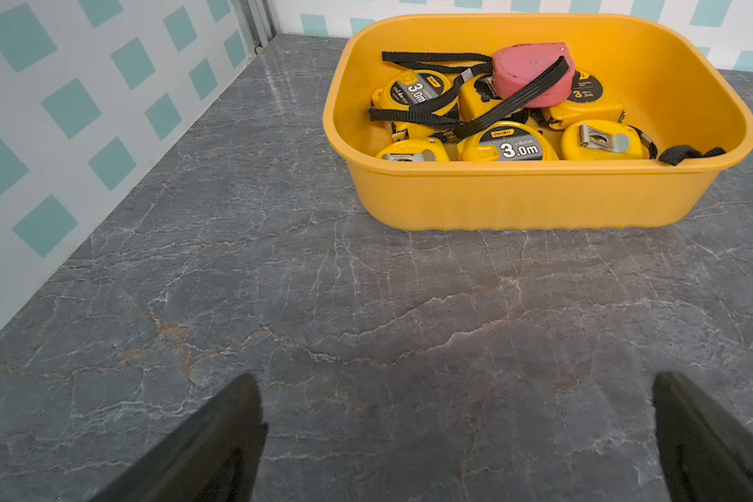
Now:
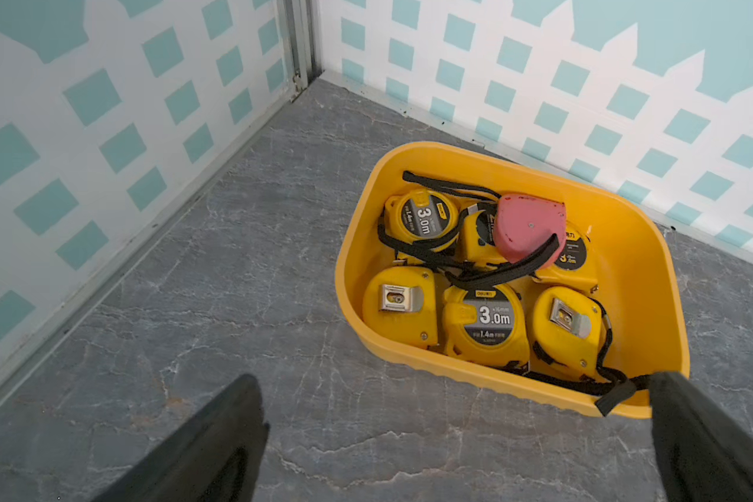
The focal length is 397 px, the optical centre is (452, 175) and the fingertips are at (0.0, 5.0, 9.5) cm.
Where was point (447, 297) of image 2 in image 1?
[462, 147]
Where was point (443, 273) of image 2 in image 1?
[452, 138]
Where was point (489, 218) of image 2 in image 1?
[488, 80]
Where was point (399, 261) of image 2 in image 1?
[399, 135]
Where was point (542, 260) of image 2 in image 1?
[553, 79]
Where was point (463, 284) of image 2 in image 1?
[475, 128]
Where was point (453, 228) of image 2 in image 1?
[449, 90]
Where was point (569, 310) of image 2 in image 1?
[601, 134]
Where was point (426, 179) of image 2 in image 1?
[408, 56]
